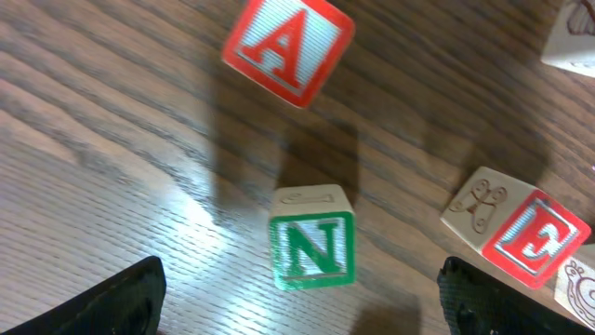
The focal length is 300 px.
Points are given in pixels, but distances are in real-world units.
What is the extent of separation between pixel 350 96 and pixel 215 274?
101mm

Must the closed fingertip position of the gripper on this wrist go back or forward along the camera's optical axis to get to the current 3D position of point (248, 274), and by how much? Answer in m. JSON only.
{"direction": "forward", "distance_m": 0.045}

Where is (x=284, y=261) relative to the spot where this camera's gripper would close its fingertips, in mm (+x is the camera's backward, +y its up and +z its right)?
(-10, 1, -5)

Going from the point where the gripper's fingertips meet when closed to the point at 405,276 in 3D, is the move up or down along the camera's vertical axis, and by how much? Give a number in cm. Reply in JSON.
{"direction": "down", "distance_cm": 1.8}

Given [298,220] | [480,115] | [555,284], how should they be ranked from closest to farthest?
[298,220] → [480,115] → [555,284]

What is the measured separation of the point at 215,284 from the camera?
0.14 metres

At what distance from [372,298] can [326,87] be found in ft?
0.33

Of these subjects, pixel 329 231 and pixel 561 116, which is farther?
pixel 561 116

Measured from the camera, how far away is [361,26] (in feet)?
0.38

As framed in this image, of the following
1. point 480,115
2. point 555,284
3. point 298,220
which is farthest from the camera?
point 555,284

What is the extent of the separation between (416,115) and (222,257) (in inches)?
4.13

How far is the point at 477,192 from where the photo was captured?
4.85 inches

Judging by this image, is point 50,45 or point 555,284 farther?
point 555,284

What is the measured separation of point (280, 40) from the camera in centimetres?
8.7

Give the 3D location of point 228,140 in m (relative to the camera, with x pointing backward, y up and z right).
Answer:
(-0.125, 0.011, -0.030)

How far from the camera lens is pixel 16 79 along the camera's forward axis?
11.7cm

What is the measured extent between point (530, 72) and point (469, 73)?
0.03 m

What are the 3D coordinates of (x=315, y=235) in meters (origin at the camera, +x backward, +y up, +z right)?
(-0.103, -0.023, 0.005)

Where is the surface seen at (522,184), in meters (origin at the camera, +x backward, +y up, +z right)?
(-0.107, -0.006, 0.080)

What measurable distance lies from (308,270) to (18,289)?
13.9 centimetres

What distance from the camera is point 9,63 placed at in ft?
0.38

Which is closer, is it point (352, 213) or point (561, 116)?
point (352, 213)

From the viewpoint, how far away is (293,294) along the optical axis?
14.4 centimetres

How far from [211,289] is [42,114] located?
10.3cm

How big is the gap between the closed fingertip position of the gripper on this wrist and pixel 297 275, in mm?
13

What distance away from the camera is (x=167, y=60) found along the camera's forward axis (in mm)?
116

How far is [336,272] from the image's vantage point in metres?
0.11
